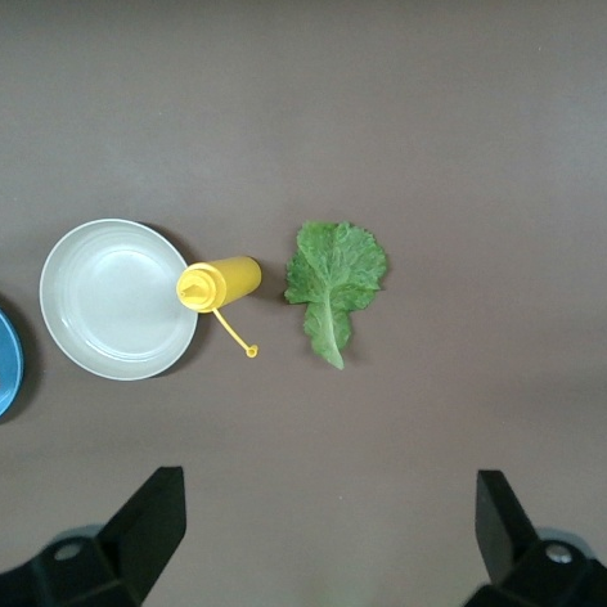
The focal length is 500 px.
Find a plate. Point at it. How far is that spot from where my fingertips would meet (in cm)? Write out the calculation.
Where the fingertips would meet: pixel (335, 481), depth ≈ 16.4 cm
Plate: pixel (115, 314), depth ≈ 62.0 cm
Forward = object depth − fingertip depth = 62.0 − 16.4 = 45.6 cm
Right of the fingertips ≈ -30.6 cm
Down from the fingertips ≈ -4.3 cm
Straight-line distance = √(forward² + right² + down²) = √(45.6² + (-30.6)² + (-4.3)²) = 55.1 cm
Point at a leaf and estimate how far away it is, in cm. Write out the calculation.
Pixel: (337, 265)
Opposite edges: (305, 332), (355, 226)
Size in the image = √((355 − 305)² + (332 − 226)²) = 117 px
Real size ≈ 13.9 cm
Depth = focal length × real size ÷ size in the image = 500 × 13.9 ÷ 117 = 59.4 cm
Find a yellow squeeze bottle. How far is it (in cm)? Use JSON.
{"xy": [215, 284], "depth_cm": 46.2}
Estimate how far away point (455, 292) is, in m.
0.60
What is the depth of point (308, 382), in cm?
62.7
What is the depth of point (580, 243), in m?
0.58
